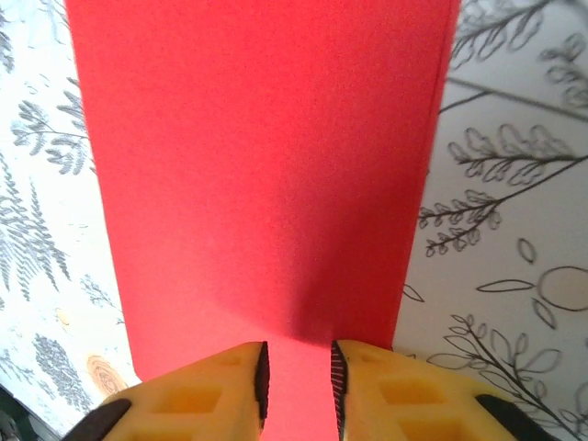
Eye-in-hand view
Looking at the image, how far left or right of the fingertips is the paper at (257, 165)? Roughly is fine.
left by 0.01 m

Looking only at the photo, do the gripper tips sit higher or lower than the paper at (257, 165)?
lower

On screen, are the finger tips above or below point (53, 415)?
above

